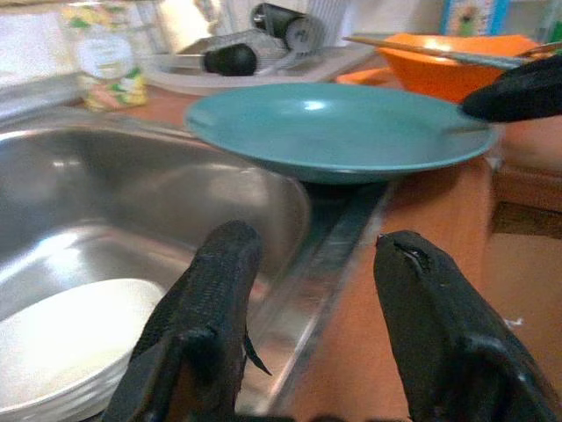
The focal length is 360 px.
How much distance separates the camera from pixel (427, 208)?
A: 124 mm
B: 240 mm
B

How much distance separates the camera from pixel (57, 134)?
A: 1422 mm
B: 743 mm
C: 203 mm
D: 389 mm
D

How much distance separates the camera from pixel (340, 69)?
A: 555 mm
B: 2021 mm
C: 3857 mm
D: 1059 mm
A

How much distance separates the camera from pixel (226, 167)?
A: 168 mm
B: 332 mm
B

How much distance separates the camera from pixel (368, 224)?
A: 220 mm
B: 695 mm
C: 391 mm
A

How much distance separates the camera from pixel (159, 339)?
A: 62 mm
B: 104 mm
A

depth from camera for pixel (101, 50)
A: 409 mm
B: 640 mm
A

